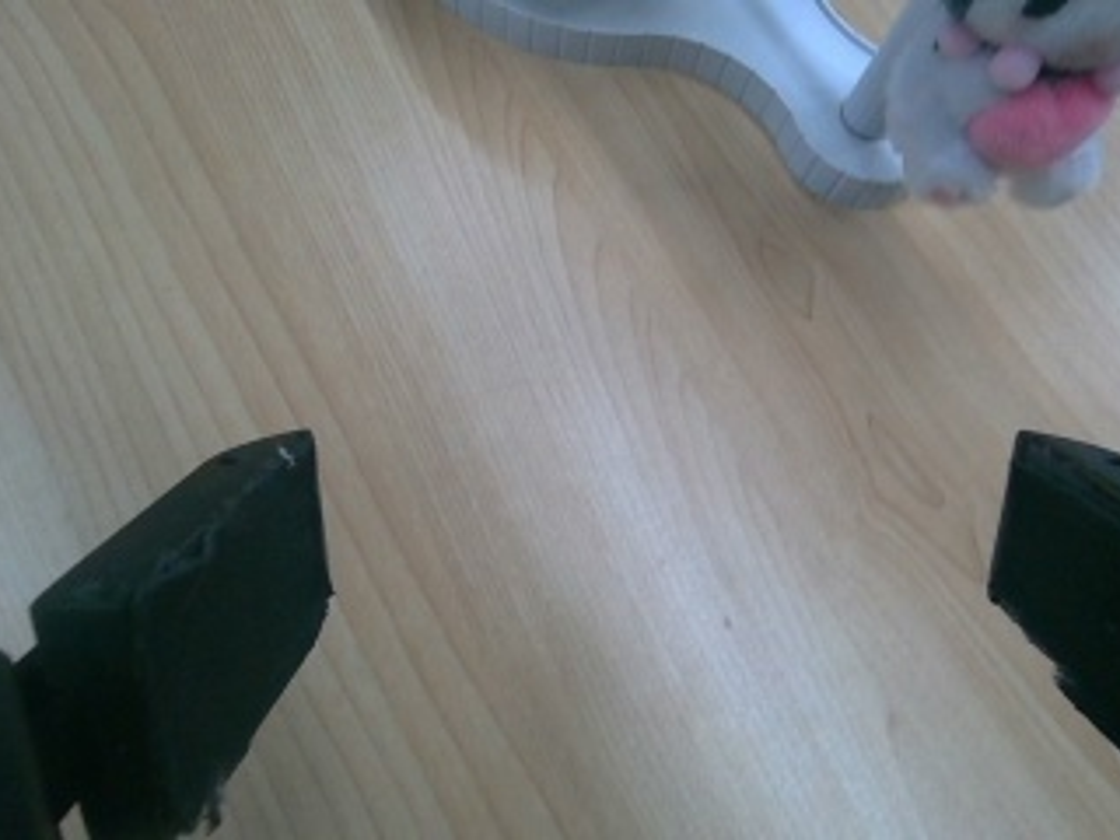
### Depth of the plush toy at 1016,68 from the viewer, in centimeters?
18.9 cm.

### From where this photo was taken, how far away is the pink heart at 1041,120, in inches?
7.6 in.

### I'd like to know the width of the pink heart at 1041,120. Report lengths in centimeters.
2.0 cm.

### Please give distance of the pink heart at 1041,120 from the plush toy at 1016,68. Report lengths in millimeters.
15 mm.

